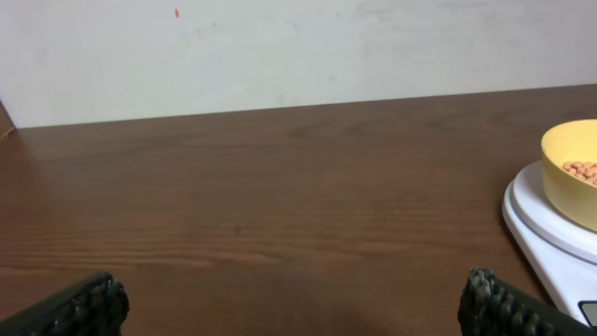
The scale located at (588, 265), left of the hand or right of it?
right
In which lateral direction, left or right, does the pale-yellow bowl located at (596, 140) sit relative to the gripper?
right
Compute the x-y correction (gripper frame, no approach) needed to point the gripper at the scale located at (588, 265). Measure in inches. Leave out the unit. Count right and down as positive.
(8.4, 4.1)
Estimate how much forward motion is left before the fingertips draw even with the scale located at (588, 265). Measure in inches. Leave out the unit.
5.1
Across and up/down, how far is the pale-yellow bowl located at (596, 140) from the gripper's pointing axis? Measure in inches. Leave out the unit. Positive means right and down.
(10.5, 1.7)
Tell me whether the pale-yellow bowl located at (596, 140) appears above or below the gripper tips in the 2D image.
above
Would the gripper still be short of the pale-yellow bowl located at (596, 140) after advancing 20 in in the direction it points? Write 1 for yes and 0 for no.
0
